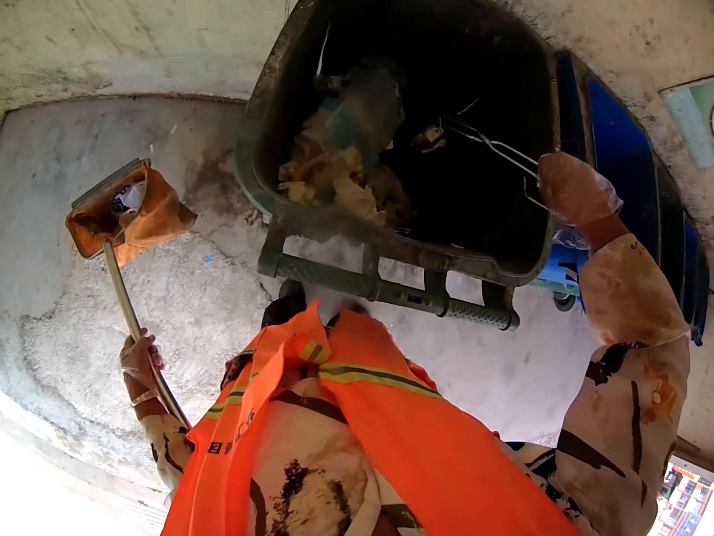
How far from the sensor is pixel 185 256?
4.075 ft

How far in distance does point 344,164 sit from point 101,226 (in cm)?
94.3

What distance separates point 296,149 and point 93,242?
657mm

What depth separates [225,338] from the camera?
1299 mm

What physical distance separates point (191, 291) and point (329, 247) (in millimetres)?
693

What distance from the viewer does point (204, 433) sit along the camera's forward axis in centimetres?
31.6

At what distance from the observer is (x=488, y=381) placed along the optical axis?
70.65 inches

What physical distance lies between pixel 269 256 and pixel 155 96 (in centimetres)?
150.7

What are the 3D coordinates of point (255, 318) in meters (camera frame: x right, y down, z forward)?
(-0.477, 0.237, 1.346)

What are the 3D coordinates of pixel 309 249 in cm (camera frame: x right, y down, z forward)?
(-22.2, -8.8, 140.9)

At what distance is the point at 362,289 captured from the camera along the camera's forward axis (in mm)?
363

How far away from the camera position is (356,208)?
2.494 feet

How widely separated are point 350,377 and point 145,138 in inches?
59.32

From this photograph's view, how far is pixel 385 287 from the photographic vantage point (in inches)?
14.38

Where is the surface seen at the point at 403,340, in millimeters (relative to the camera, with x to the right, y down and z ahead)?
(255, 395, 1607)

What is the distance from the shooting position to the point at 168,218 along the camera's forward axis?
0.83 metres

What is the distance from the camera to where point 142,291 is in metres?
1.19

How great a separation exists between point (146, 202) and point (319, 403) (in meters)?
0.69
